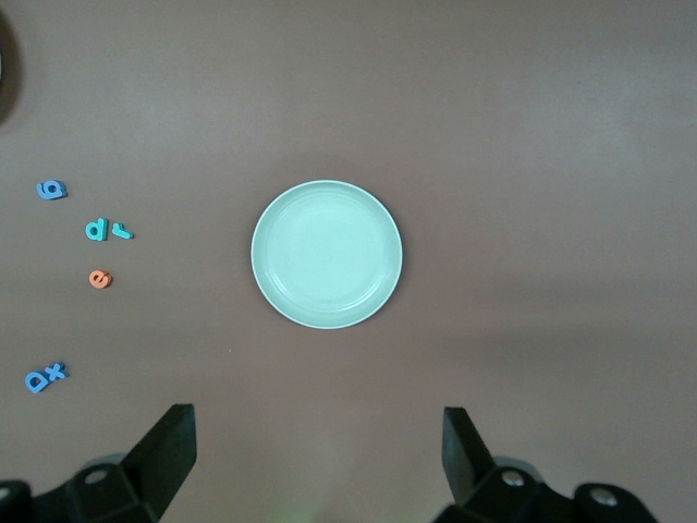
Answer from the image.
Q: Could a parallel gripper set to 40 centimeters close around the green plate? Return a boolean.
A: true
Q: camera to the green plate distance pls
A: approximately 57.4 centimeters
